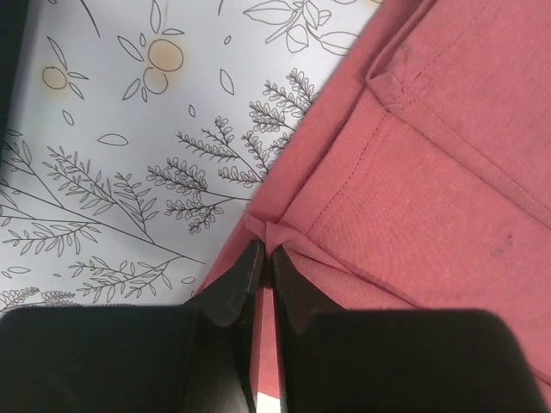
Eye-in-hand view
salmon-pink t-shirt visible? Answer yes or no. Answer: yes
